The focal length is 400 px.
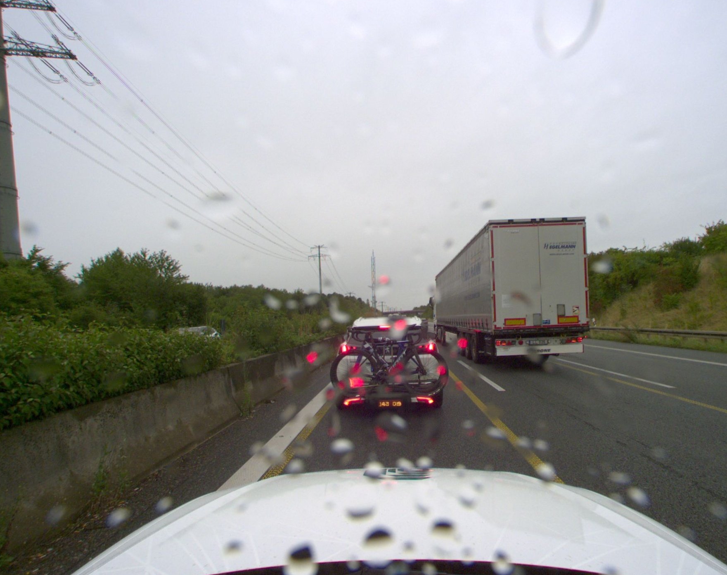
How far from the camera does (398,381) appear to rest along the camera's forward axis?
5669 millimetres

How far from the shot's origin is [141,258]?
41303mm

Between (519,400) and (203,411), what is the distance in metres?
5.22

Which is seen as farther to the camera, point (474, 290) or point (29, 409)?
point (474, 290)

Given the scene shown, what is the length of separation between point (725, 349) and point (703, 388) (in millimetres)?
9812

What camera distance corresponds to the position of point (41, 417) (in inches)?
125

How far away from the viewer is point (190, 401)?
5228 millimetres

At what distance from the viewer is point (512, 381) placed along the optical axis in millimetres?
9307

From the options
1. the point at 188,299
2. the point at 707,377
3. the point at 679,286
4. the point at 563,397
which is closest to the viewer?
the point at 563,397

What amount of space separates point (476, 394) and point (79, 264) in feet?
152

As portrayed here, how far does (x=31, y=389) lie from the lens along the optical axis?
3062 millimetres

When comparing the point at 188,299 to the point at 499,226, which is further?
the point at 188,299

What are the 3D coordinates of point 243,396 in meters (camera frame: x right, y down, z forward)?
(-1.92, 1.75, 6.55)

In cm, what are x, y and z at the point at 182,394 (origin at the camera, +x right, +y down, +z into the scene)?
(-222, 132, 506)

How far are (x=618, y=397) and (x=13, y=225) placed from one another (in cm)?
10078

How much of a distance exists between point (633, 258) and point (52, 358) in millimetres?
43102

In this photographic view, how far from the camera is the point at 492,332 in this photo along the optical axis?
1023 cm

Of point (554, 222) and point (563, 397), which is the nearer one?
point (563, 397)

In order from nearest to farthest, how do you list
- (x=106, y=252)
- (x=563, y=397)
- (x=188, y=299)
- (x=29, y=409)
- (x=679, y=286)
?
1. (x=29, y=409)
2. (x=563, y=397)
3. (x=679, y=286)
4. (x=106, y=252)
5. (x=188, y=299)

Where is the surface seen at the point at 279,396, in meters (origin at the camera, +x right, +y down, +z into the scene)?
(-1.67, 2.19, 8.11)

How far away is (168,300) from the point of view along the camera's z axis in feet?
144

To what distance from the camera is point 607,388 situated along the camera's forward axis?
7682 mm

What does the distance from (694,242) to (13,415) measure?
4467cm
